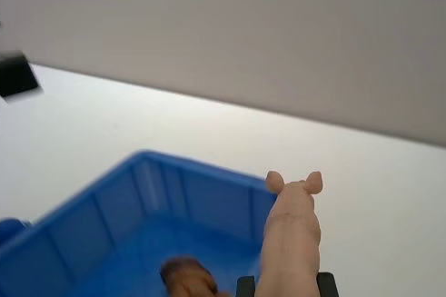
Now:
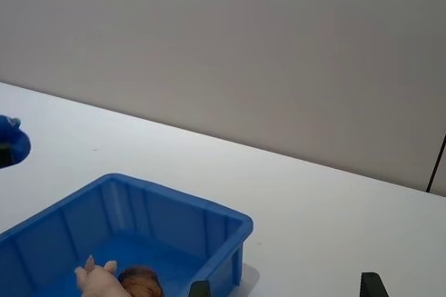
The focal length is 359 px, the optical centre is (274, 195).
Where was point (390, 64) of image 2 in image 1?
[442, 11]
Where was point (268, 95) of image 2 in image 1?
[299, 55]
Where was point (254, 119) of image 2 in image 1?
[284, 83]
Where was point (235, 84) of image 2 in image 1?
[262, 44]
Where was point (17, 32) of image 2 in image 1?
[19, 0]
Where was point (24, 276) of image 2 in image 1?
[62, 268]
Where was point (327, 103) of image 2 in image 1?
[367, 61]
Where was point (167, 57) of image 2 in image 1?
[185, 18]
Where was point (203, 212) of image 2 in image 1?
[248, 189]
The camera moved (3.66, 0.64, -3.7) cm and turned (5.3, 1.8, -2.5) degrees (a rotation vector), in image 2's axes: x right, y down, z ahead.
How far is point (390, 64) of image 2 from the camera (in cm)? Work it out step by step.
Match in image 1: (442, 11)
Lens distortion: small
With the camera's turn undone = (442, 11) rotated by (-5.3, -1.8, 2.5) degrees = (429, 60)
Disparity in x = 429 - 390 = 39 px
Pixels from centre = 429 - 274 = 155 px
Depth = (focal length * move right - pixels from centre * move ahead) / disparity = (359 * 3.66 - 155 * (-3.7)) / 39 = (1313.94 - (-573.5)) / 39 = 1887.44 / 39 = 48.4 cm
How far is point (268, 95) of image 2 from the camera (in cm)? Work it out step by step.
Match in image 1: (299, 55)
Lens distortion: small
With the camera's turn undone = (299, 55) rotated by (-5.3, -1.8, 2.5) degrees = (292, 93)
Disparity in x = 292 - 268 = 24 px
Pixels from centre = 292 - 274 = 18 px
Depth = (focal length * move right - pixels from centre * move ahead) / disparity = (359 * 3.66 - 18 * (-3.7)) / 24 = (1313.94 - (-66.6)) / 24 = 1380.54 / 24 = 57.5 cm
